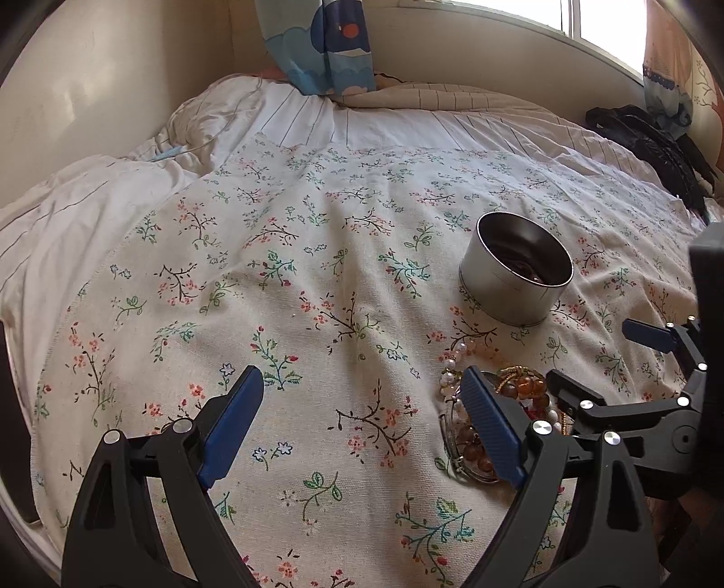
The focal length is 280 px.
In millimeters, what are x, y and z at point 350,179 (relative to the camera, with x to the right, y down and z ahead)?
(-14, -175, 399)

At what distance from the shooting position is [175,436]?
61 millimetres

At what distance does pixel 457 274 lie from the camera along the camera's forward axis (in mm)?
244

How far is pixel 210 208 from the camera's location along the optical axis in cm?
29.9

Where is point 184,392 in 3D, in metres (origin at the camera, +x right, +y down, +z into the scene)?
(-0.105, 0.059, 0.136)

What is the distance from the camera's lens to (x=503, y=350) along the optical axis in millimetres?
191

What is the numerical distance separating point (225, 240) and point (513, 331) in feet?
1.00

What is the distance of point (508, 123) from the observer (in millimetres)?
585

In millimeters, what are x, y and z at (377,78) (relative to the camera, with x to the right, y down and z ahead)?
(62, -763, 764)

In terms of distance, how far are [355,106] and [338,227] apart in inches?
26.18

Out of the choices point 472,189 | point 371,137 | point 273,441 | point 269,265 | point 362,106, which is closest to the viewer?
point 273,441

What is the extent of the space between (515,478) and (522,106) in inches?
40.00

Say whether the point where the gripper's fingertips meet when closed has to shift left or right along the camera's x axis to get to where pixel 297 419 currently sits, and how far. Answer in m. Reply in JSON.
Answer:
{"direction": "left", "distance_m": 0.039}

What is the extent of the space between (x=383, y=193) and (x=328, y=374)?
0.808ft

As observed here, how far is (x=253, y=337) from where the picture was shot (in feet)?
0.64

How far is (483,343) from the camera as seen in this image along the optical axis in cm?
19.8

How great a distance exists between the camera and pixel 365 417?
16.1 centimetres

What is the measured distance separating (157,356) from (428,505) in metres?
0.18

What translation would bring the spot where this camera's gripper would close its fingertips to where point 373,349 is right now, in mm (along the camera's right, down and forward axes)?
(10, 1, 50)

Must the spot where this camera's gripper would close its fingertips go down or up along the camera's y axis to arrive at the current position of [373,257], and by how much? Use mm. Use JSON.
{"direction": "up", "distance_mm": 68}

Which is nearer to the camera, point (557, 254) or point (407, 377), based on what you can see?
point (407, 377)

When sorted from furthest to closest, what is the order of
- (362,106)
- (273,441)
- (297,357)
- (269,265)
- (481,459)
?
1. (362,106)
2. (269,265)
3. (297,357)
4. (273,441)
5. (481,459)

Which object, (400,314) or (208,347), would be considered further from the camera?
(400,314)

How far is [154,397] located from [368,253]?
0.664 feet

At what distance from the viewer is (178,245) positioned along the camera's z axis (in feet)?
0.80

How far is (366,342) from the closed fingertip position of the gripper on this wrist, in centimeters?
5.7

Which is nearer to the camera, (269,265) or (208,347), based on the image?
(208,347)
